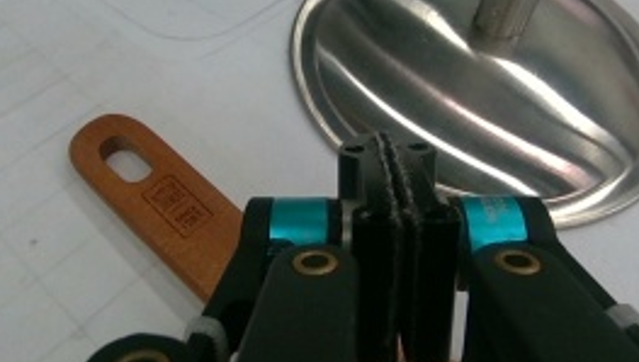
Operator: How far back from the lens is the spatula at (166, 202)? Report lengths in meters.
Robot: Roughly 0.152 m
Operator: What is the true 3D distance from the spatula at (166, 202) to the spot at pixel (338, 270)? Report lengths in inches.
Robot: Roughly 4.0 in
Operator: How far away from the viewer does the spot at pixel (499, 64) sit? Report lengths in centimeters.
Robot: Roughly 19.2 cm
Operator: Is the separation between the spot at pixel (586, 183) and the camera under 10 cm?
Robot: No
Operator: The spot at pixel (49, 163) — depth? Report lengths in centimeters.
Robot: Roughly 16.6 cm
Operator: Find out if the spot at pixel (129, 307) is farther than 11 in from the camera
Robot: No
